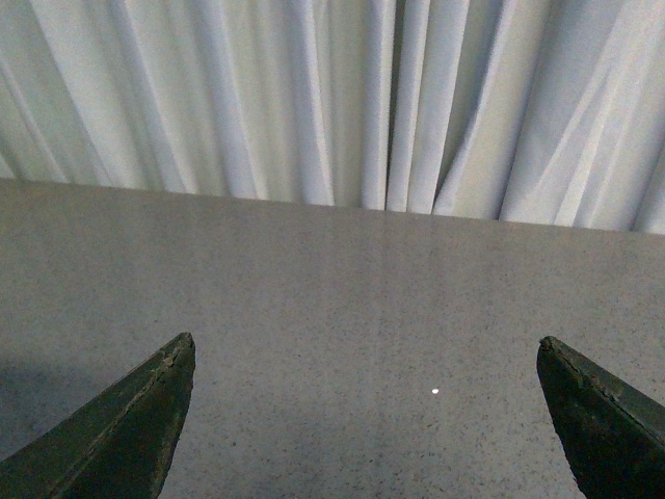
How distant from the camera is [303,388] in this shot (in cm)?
38.6

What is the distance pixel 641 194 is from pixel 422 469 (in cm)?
50.6

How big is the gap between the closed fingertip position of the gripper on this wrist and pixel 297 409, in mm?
293

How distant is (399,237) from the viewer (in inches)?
24.25

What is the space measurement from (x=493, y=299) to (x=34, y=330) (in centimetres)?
52.6

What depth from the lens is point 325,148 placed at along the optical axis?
64.9cm

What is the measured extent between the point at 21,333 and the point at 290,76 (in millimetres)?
476

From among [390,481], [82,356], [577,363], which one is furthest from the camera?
[82,356]

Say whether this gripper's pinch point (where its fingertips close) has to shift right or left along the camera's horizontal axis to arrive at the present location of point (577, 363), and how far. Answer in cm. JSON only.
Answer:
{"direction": "right", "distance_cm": 4.3}

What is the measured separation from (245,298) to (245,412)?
0.162m

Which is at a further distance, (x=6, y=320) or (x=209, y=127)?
(x=209, y=127)

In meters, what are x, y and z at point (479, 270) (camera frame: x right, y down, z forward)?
(0.191, 0.021, 0.537)

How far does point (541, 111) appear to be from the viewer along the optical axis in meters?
0.524

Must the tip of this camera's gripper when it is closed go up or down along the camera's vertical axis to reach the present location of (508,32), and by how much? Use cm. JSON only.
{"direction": "up", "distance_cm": 28.4}

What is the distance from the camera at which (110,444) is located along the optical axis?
0.067m

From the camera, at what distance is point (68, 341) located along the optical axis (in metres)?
0.446

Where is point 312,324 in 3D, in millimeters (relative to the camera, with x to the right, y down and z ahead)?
(-23, 78, 459)

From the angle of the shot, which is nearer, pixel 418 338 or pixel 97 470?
pixel 97 470

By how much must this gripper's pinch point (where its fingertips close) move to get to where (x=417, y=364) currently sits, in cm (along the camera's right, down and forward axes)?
(7.5, 8.6, 30.6)

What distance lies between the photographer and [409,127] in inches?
22.64

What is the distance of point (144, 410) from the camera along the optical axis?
7.6 cm

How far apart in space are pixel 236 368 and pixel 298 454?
0.113 metres

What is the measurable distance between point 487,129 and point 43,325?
606 millimetres

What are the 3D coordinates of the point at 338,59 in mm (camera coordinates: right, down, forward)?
(8, -274, 580)

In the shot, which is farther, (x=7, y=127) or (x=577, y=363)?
(x=7, y=127)

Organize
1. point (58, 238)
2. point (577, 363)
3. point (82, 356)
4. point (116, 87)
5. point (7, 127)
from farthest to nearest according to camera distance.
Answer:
1. point (7, 127)
2. point (116, 87)
3. point (58, 238)
4. point (82, 356)
5. point (577, 363)

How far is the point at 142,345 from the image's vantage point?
1.439 feet
